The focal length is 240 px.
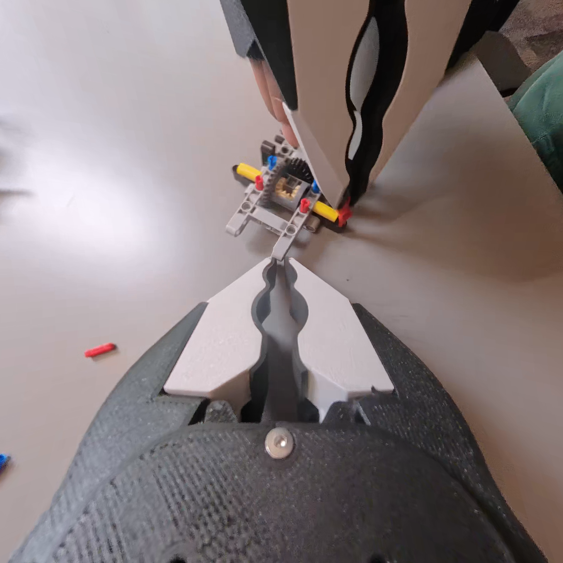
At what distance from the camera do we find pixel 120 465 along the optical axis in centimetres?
4.9

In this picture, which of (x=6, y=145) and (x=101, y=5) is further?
(x=101, y=5)

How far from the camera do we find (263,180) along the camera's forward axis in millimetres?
148

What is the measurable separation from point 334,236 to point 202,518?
0.149m

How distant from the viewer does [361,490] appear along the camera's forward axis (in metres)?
0.044

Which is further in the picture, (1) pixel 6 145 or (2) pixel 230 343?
(1) pixel 6 145

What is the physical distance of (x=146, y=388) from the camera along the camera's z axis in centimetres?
6.4

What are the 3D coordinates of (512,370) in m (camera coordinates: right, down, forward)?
(0.132, 0.051, 0.135)

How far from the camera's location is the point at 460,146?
0.580 ft

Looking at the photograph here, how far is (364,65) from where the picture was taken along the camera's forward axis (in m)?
0.105

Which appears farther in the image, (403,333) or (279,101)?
(403,333)

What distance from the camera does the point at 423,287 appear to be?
0.150 metres

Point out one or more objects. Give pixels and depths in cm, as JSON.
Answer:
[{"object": "green cloth", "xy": [545, 100], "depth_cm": 19.4}, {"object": "loose red pin", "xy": [100, 349], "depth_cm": 14.1}, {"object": "small red bush", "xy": [344, 213], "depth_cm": 14.1}]

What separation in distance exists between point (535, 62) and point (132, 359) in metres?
2.082

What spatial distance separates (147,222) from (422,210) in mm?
194

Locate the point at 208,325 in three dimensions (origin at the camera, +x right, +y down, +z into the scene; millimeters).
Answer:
(-26, 16, 85)

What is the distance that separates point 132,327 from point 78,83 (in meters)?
0.226

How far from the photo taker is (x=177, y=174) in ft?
0.585
